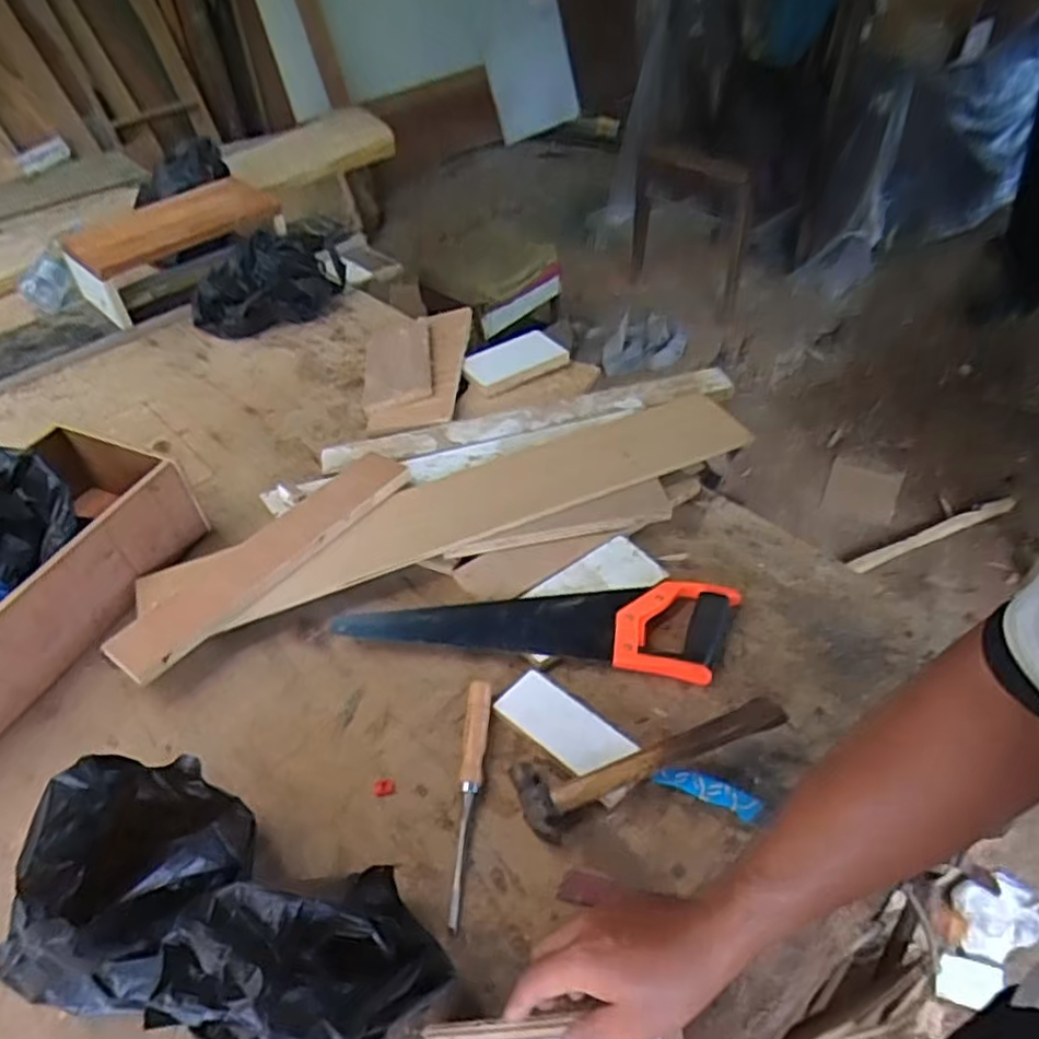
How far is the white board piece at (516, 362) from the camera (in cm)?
116.3
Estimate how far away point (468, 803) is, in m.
0.680
